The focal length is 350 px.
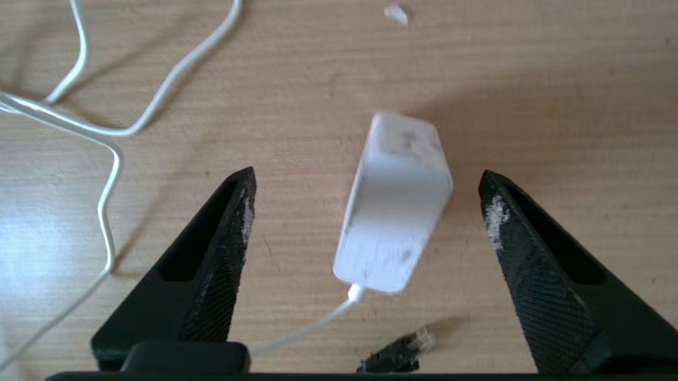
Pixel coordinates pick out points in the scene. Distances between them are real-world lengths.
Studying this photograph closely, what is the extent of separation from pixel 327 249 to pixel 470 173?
8.4 cm

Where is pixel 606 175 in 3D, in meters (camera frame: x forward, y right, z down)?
(0.176, 0.138, -0.011)

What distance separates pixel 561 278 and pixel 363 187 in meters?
0.062

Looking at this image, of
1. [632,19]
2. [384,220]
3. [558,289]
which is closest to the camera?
[558,289]

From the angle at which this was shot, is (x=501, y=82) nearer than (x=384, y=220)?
No

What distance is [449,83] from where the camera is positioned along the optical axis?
0.564ft

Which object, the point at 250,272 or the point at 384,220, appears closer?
the point at 384,220

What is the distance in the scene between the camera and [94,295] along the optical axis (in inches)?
7.60

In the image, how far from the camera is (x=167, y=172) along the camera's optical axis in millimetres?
180

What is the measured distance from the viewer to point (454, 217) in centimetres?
18.0

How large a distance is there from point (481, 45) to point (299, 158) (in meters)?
0.106

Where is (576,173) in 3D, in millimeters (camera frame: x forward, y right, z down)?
(176, 122, -12)

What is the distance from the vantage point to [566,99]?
0.563ft

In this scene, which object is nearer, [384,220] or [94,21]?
[384,220]

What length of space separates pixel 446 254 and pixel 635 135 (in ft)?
0.370

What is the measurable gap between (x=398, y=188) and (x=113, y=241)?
0.162m

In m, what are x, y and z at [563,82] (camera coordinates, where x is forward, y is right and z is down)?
(0.171, 0.113, -0.057)

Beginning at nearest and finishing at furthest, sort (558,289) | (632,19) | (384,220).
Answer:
(558,289) → (384,220) → (632,19)

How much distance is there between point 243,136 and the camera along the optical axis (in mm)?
177

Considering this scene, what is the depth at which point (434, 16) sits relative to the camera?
0.168 metres

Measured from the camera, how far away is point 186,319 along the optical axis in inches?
2.60

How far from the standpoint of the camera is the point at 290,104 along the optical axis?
6.88 inches

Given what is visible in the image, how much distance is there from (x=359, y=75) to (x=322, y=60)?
20 mm
